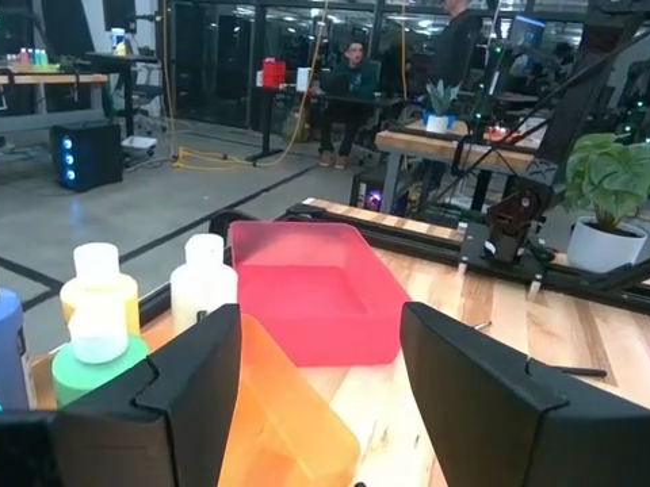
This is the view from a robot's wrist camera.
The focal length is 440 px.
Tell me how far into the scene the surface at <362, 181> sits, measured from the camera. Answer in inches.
105.5 in
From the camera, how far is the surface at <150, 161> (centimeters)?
420.3 cm
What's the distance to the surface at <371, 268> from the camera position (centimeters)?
57.7 cm
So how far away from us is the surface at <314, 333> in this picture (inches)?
17.2 in
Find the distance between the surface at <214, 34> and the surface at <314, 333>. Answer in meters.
5.332 m
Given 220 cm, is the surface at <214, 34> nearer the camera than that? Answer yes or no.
No
